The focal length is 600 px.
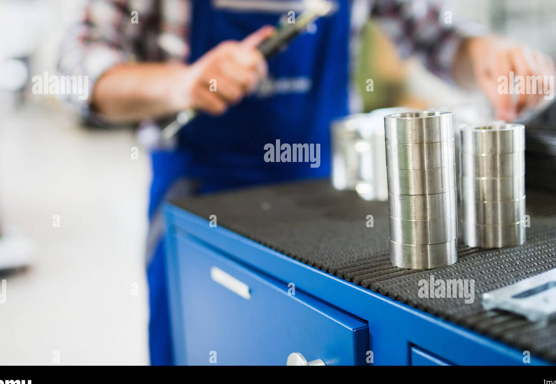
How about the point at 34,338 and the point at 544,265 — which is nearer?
the point at 544,265

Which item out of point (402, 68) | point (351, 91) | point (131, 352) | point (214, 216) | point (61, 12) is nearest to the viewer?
point (214, 216)

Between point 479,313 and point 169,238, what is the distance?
76 centimetres

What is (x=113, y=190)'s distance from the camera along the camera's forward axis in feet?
17.2

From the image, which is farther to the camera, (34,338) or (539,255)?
(34,338)

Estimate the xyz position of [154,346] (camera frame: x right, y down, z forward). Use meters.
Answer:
(-0.26, 0.33, 1.29)

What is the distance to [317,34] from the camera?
1.51 metres

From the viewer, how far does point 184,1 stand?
1413 mm

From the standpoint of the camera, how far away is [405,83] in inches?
230

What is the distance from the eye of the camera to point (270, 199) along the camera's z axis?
117 centimetres

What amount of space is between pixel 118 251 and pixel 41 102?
12.5 metres

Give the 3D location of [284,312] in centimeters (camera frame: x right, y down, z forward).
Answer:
(1, 16, 81)

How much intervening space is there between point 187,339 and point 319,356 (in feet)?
1.58

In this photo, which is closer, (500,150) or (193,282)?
(500,150)

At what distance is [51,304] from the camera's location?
9.04ft

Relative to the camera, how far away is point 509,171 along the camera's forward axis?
0.73 meters

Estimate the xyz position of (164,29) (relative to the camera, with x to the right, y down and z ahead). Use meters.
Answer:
(-0.28, -0.40, 1.46)

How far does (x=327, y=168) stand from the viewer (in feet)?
5.18

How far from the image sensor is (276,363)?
2.75ft

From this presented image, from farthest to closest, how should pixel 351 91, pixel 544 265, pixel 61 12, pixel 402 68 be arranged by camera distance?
pixel 61 12 → pixel 402 68 → pixel 351 91 → pixel 544 265

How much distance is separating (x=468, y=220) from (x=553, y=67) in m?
0.64

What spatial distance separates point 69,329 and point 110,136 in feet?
22.8

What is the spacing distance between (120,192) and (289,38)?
14.1ft
